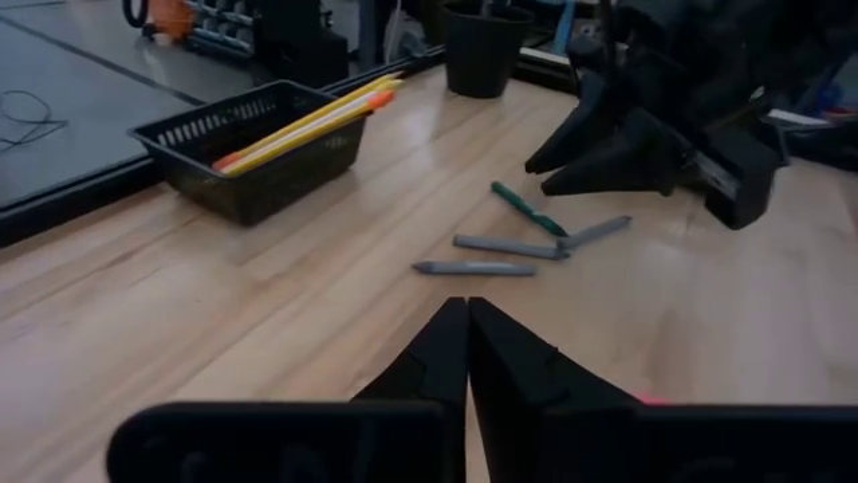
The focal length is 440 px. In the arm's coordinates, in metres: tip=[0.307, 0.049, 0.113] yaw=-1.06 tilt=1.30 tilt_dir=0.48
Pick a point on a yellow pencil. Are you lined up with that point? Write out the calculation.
Yellow pencil: pixel (373, 86)
Where the gripper would land, going straight down: below the image
Gap right in the image ≈ -0.059 m
Gap up in the image ≈ 0.312 m
Image right, in the arm's axes = (cos(yaw), sin(yaw)) = (cos(-1.06), sin(-1.06)) = (0.489, -0.872)
Image up, in the arm's axes = (-sin(yaw), cos(yaw)) = (0.872, 0.489)
Move = gap right × image right + gap up × image up = -0.059 × (0.489, -0.872) + 0.312 × (0.872, 0.489) = (0.243, 0.204) m
New position = tip + move = (0.307, 0.049) + (0.243, 0.204) = (0.550, 0.253) m
Distance to move = √(0.243² + 0.204²) = 0.317 m
Lined up (within 0.02 m)? 0.317 ≥ 0.02, so no
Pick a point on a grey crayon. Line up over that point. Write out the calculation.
Grey crayon: pixel (489, 243)
Where the gripper would land, going straight down: below the image
Gap right in the image ≈ 0.046 m
Gap up in the image ≈ 0.193 m
Image right, in the arm's axes = (cos(yaw), sin(yaw)) = (cos(-1.06), sin(-1.06)) = (0.489, -0.872)
Image up, in the arm's axes = (-sin(yaw), cos(yaw)) = (0.872, 0.489)
Move = gap right × image right + gap up × image up = 0.046 × (0.489, -0.872) + 0.193 × (0.872, 0.489) = (0.191, 0.054) m
New position = tip + move = (0.307, 0.049) + (0.191, 0.054) = (0.498, 0.103) m
Distance to move = √(0.191² + 0.054²) = 0.198 m
Lined up already (within 0.02 m)? 0.198 ≥ 0.02, so no
